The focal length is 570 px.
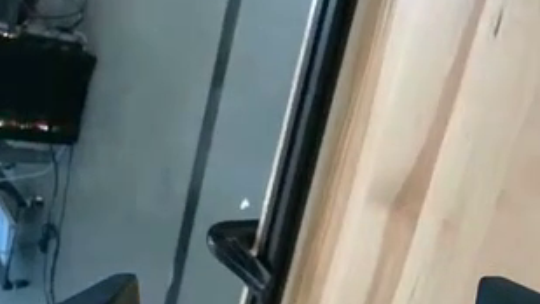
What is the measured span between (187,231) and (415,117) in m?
1.796

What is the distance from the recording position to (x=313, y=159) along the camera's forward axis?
416 millimetres

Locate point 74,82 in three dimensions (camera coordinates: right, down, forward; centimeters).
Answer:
(-93.6, -32.6, 273.5)

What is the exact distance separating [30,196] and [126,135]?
1.116m

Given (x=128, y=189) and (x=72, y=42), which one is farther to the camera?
(x=72, y=42)

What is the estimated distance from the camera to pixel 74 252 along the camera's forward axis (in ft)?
9.241

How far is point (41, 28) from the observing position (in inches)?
114.93

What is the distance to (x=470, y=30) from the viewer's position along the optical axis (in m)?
0.335

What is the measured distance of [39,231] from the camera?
3.127m

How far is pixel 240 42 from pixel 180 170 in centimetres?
53.6

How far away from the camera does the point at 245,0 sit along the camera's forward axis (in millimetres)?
1918

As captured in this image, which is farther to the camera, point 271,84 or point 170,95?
point 170,95

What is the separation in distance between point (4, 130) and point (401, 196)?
2.639 metres

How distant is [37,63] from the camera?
2.617 meters

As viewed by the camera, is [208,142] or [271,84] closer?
[271,84]

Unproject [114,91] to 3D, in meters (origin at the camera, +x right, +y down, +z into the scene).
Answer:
(-0.701, -0.267, 2.577)

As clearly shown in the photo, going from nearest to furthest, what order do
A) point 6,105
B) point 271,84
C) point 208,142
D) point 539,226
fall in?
point 539,226
point 271,84
point 208,142
point 6,105

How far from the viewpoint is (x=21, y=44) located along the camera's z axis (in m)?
2.555

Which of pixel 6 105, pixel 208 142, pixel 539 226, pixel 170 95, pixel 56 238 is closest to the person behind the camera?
pixel 539 226

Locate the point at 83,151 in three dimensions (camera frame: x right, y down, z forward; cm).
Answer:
(-92.5, -0.2, 279.9)

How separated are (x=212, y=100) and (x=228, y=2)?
334 millimetres

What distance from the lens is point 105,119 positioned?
262.2 centimetres

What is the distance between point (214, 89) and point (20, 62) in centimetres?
110.2
